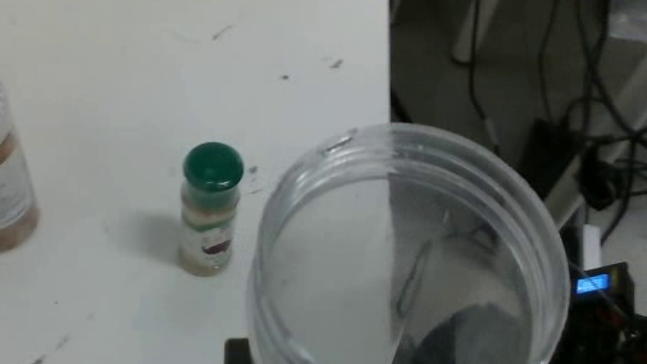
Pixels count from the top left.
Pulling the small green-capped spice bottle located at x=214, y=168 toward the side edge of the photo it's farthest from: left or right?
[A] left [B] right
B
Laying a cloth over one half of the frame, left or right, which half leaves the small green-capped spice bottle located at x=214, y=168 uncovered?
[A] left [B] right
B
